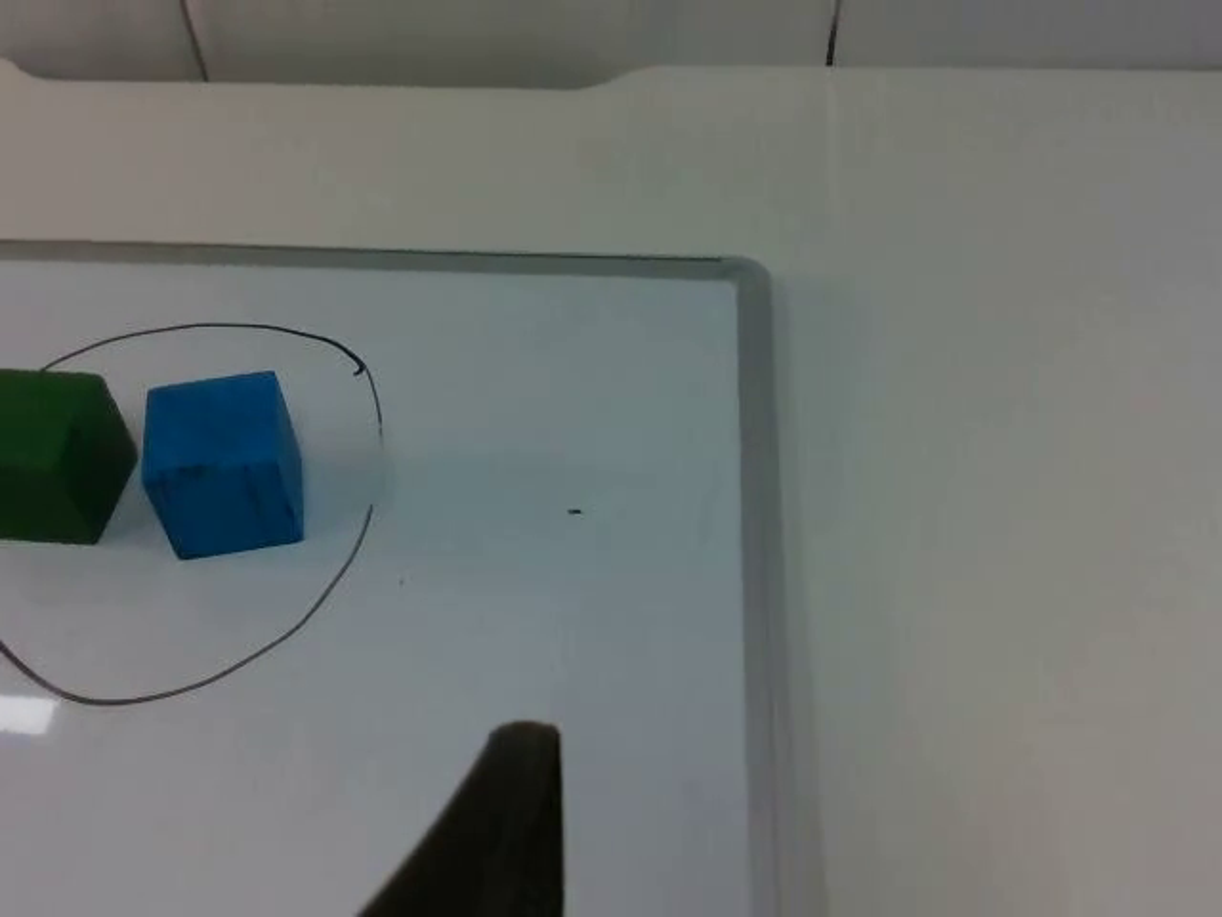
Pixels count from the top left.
In the real world, how wide is the blue cube @ (222, 457)? Reply in plain English.
0.061 m, roughly.
Which is further into the scene, the blue cube @ (222, 457) or the white board @ (545, 396)? Reply in plain English.
The white board, it's more distant.
